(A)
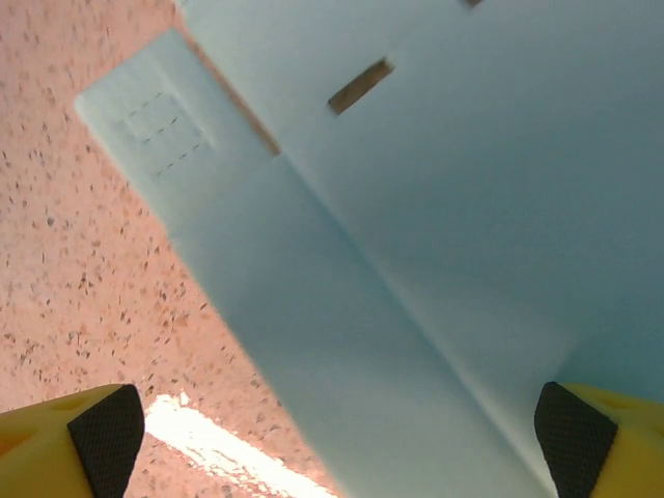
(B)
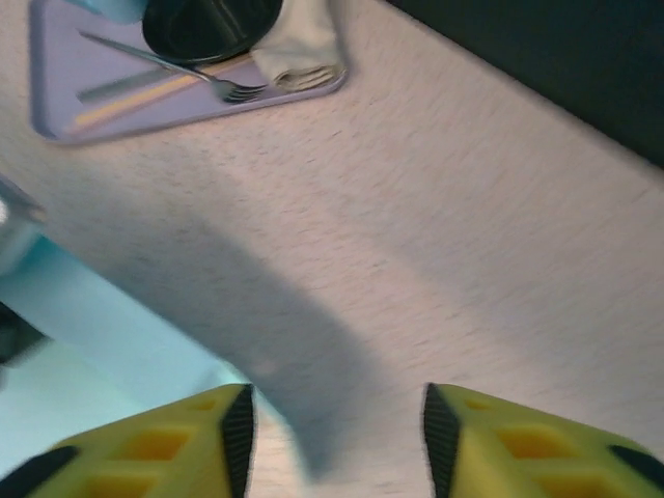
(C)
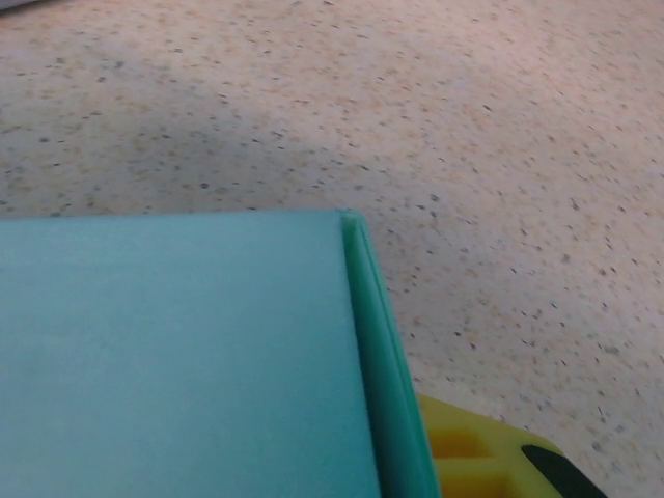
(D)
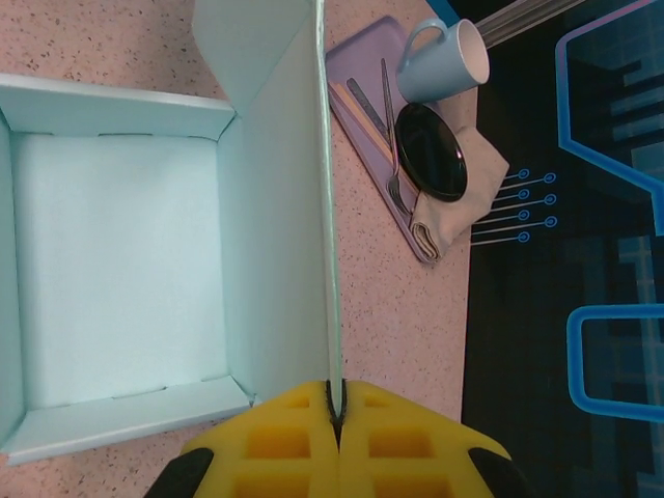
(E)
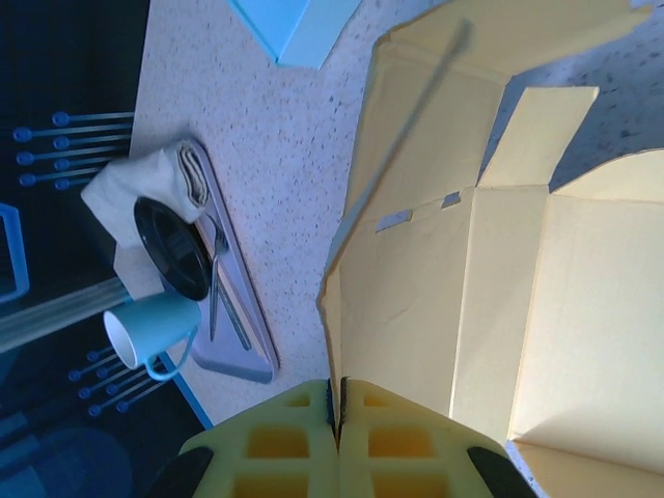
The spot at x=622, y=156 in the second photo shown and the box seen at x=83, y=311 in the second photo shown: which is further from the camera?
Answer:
spot at x=622, y=156 in the second photo shown
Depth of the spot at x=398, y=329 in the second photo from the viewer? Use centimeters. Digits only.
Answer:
32.2
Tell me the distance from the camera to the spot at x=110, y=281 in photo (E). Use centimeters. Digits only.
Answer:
80.9
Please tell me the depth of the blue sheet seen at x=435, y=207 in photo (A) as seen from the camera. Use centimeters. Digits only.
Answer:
11.1
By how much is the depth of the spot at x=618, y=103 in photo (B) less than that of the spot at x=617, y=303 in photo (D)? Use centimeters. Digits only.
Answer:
13.1
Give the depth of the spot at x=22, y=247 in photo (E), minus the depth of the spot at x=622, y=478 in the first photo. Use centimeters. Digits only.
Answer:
52.5
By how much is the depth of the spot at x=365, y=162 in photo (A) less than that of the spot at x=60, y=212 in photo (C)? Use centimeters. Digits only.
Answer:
5.6
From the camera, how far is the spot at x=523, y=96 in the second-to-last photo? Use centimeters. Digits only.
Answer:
70.2
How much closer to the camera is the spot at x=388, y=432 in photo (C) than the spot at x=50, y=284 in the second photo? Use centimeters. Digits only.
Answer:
15.1
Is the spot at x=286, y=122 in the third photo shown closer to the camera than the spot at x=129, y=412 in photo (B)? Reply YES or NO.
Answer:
YES
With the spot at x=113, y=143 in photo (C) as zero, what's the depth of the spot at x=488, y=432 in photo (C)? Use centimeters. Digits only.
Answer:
-11.9
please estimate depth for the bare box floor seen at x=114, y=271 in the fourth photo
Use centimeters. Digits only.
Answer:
21.5
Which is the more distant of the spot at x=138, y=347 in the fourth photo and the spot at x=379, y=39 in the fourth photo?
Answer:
spot at x=379, y=39 in the fourth photo
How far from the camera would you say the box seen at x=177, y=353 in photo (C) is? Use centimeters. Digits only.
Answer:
6.2
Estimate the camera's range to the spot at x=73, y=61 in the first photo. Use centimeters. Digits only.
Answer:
15.4
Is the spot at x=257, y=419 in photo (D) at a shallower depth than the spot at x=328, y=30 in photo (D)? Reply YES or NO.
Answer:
YES
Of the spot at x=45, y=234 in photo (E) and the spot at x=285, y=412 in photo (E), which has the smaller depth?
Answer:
spot at x=285, y=412 in photo (E)
